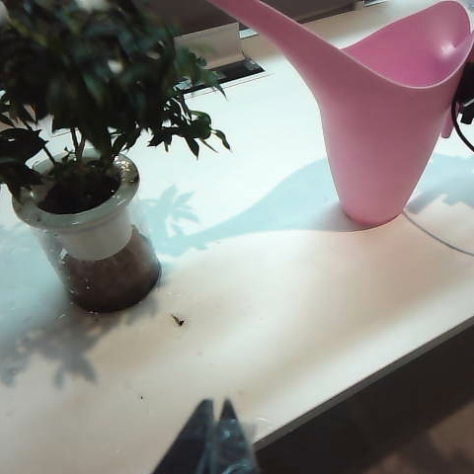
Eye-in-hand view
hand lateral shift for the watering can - 0.116 m right.
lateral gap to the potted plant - 0.113 m left.
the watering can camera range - 0.397 m.
